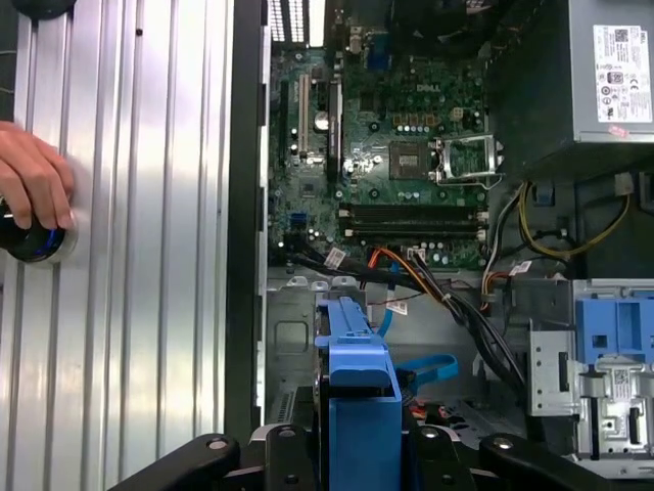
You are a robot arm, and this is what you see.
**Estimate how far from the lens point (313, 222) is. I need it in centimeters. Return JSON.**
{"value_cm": 44.0}

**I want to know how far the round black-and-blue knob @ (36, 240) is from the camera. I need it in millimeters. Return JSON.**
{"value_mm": 407}

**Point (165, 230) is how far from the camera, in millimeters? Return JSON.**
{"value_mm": 455}

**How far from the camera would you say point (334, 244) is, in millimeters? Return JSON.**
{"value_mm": 438}

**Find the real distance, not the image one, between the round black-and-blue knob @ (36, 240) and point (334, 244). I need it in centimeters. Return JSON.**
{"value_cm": 30.5}

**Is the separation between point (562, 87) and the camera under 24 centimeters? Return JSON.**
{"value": false}

